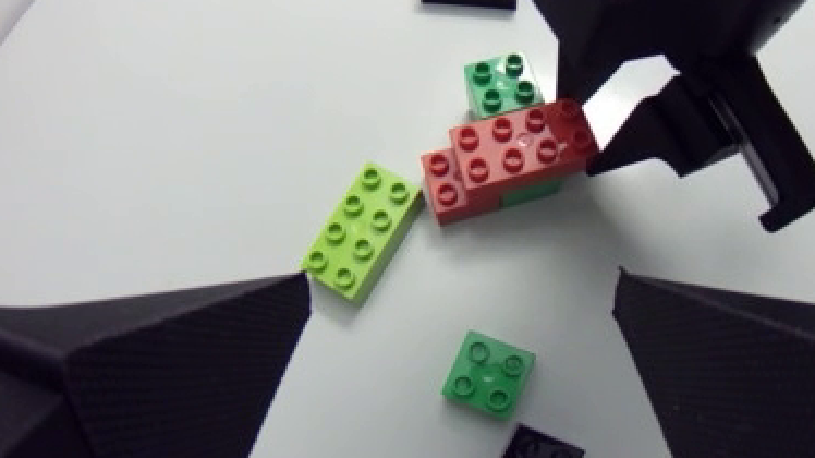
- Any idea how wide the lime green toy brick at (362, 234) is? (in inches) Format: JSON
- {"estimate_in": 1.3}
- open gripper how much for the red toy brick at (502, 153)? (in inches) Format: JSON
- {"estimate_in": 1.3}
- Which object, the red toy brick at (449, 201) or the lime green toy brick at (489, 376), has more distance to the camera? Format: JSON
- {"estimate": "red toy brick"}
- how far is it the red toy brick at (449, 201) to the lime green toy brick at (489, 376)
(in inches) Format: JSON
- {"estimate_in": 3.2}
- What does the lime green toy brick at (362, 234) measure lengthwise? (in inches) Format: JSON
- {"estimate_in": 2.4}
